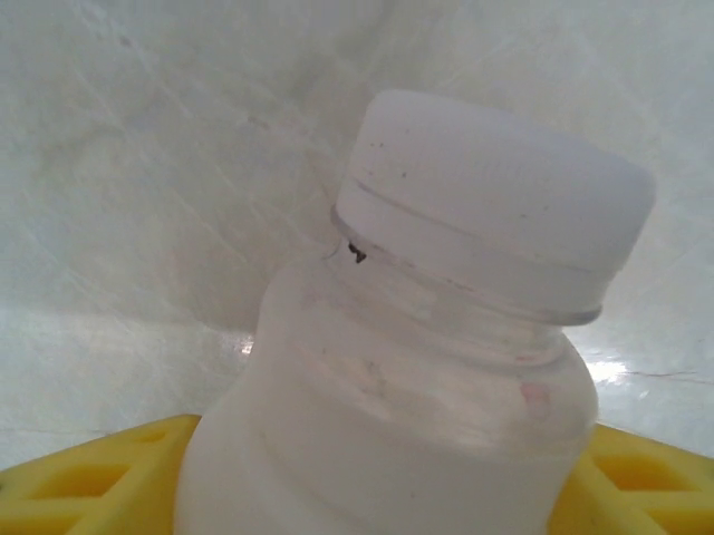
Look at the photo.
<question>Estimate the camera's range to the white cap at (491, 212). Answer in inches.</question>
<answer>Maybe 4 in.</answer>
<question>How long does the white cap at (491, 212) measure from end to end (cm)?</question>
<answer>Probably 7 cm.</answer>
